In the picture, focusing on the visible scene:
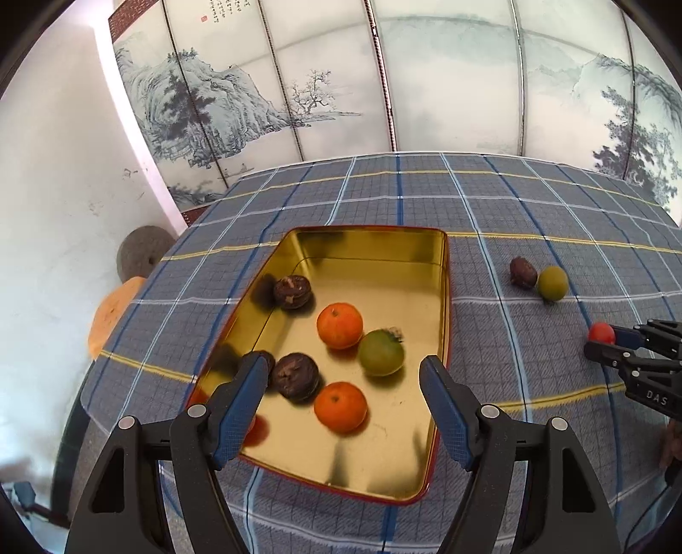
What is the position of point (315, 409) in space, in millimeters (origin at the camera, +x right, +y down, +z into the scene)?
(-19, 86, 173)

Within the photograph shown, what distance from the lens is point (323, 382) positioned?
212 millimetres

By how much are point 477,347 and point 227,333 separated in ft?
0.712

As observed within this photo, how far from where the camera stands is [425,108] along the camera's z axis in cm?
71.0

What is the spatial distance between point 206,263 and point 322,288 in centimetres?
22.0

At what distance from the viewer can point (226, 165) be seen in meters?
1.217

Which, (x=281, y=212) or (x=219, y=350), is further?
(x=281, y=212)

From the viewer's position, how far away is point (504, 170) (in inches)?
16.88

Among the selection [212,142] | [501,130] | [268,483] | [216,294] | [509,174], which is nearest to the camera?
[268,483]

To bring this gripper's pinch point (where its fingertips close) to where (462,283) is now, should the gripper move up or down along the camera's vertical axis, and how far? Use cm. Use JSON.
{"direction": "up", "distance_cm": 4.0}

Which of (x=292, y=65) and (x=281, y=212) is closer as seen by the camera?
(x=281, y=212)

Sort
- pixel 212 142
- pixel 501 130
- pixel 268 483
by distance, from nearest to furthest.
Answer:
pixel 268 483 → pixel 501 130 → pixel 212 142

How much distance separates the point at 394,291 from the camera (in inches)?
10.44

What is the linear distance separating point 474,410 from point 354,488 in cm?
13.0

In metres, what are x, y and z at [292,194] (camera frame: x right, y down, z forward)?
(-0.098, -0.183, 0.484)

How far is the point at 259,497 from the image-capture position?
14.4 centimetres

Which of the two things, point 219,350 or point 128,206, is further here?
point 128,206

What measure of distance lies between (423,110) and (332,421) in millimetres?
939

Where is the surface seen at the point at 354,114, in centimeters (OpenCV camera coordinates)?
(4.7, -65.8, 83.4)

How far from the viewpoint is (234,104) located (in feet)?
3.114

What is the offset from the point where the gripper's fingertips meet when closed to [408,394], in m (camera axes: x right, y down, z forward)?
(0.052, 0.048, 0.059)

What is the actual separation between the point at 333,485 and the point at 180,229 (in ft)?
6.337

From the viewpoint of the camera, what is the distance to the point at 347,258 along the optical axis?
1.011ft

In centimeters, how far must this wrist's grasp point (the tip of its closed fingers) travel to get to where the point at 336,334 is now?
8.1

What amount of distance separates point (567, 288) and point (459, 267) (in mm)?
128

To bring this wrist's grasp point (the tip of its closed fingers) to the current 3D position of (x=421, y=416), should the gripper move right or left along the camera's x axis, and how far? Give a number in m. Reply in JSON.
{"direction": "right", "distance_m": 0.060}

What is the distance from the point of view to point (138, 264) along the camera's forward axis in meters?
1.210
